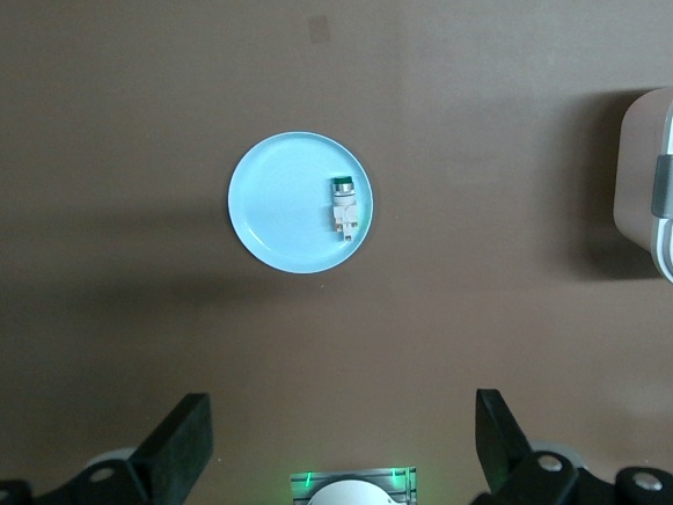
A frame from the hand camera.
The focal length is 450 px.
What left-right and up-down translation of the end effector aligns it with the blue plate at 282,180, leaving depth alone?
110 millimetres left, 92 millimetres up
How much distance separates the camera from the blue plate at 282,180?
~580 millimetres
